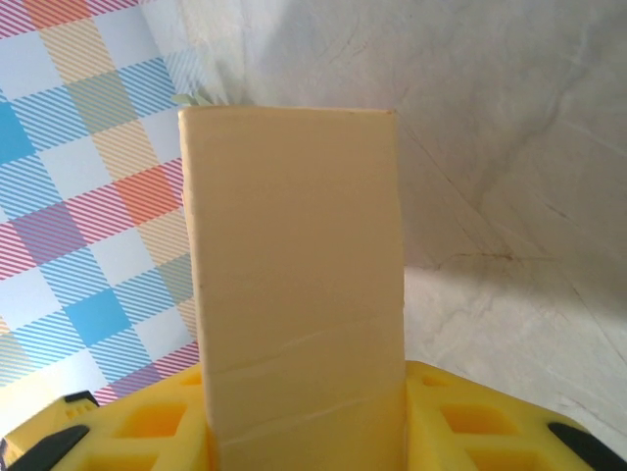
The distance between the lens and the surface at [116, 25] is 656 mm.
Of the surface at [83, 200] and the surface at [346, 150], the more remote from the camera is the surface at [83, 200].
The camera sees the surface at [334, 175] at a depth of 67 mm.
